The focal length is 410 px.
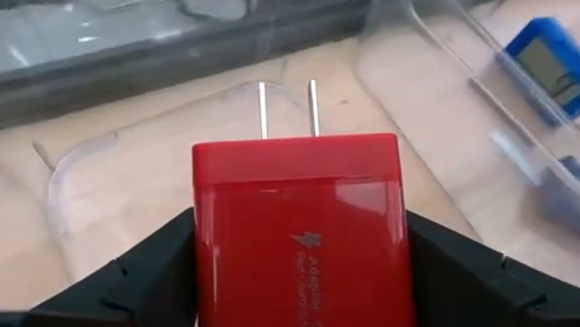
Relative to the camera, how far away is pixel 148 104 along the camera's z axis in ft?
0.712

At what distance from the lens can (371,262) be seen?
8.4cm

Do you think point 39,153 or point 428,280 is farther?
point 39,153

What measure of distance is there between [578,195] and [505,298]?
21.6 cm

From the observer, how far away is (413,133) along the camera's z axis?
249 mm

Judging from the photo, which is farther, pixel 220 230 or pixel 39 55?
pixel 39 55

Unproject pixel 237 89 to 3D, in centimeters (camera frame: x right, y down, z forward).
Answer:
(-3.1, -4.3, 23.6)

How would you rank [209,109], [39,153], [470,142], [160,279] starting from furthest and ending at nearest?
[470,142]
[209,109]
[39,153]
[160,279]

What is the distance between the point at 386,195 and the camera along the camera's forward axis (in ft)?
0.282

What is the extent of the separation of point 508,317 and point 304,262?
35mm

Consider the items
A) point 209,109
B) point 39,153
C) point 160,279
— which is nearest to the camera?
point 160,279

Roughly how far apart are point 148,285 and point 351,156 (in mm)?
47

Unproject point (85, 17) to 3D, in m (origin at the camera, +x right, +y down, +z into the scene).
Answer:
(-0.120, -0.086, 0.227)

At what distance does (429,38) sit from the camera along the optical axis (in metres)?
0.296

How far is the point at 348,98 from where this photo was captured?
0.252m

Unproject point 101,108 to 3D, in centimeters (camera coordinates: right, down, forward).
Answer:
(-10.0, -2.9, 20.9)

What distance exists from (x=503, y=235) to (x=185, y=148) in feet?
0.573

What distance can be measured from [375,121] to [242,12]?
0.103 m

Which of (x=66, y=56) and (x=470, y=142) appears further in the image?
(x=470, y=142)

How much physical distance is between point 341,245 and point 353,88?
186 millimetres

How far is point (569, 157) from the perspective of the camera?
0.824ft

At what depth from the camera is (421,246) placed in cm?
8.8

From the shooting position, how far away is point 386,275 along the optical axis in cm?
8.4
